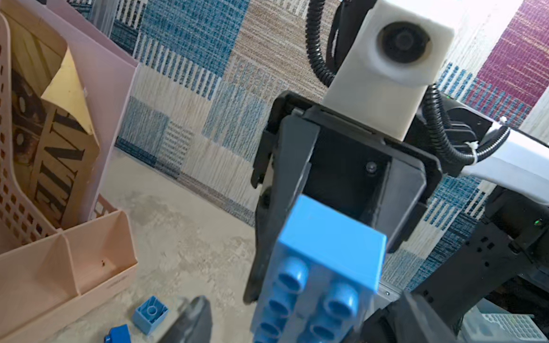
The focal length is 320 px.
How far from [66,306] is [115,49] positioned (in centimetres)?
28.5

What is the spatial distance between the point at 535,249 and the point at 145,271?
54.9cm

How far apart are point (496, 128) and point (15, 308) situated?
529mm

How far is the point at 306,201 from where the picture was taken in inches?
4.00

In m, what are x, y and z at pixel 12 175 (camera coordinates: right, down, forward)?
(-0.345, 0.001, 0.471)

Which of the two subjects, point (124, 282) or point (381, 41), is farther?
point (124, 282)

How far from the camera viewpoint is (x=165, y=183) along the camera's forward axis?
745mm

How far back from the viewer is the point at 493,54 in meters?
0.530

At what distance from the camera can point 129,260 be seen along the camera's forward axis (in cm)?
50.7

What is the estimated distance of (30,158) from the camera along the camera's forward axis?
1.522ft

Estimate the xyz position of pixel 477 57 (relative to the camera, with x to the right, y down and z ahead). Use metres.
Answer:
(0.382, -0.201, 0.539)

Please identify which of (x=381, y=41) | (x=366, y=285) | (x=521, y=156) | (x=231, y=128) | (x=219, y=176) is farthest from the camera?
(x=219, y=176)

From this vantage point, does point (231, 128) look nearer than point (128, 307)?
No

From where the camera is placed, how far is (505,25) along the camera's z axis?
508 millimetres

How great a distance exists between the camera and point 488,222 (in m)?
0.401

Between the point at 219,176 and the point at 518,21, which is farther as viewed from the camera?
the point at 219,176

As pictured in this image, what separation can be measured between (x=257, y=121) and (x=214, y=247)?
260 millimetres

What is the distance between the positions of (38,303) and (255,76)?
48.1 centimetres

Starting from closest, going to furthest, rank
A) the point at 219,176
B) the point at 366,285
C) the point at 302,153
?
the point at 366,285, the point at 302,153, the point at 219,176

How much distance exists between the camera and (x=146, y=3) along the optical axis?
697mm

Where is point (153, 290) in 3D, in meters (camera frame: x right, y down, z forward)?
(-0.179, 0.163, 0.529)

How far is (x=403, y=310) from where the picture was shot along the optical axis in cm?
10.0

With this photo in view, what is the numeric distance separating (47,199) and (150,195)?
0.226 m
